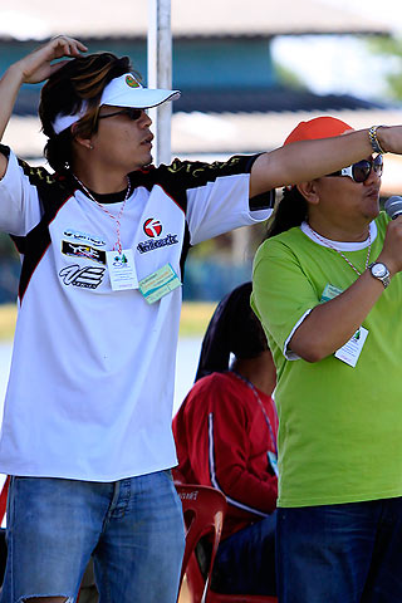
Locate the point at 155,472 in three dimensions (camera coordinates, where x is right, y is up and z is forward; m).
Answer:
(-0.12, -0.45, 8.37)

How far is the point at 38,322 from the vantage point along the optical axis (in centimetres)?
814

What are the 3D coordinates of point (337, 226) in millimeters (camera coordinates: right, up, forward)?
(362, 199, 8573)

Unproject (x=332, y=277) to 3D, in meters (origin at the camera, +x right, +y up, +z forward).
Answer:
(0.34, 0.06, 8.45)

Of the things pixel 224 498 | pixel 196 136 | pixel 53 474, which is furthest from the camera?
pixel 196 136

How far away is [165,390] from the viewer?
8365mm

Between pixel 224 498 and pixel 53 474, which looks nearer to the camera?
pixel 53 474

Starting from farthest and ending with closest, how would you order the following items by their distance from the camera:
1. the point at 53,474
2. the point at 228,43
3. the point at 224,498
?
the point at 228,43, the point at 224,498, the point at 53,474

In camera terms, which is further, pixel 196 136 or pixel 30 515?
pixel 196 136

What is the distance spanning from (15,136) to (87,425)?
123ft

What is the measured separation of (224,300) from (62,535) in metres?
3.83

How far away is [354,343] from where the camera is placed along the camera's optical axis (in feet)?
27.2

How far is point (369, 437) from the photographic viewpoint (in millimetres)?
8342

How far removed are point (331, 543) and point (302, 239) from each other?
820 mm

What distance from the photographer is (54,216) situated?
817 centimetres

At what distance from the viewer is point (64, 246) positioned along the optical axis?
26.6ft

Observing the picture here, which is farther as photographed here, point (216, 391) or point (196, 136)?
point (196, 136)

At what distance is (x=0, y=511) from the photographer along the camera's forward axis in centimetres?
1341

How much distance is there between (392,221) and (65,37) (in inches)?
38.5

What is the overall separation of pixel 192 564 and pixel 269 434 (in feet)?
3.33

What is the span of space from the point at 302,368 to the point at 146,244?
54 centimetres

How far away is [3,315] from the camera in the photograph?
227 feet

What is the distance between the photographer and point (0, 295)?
7533cm
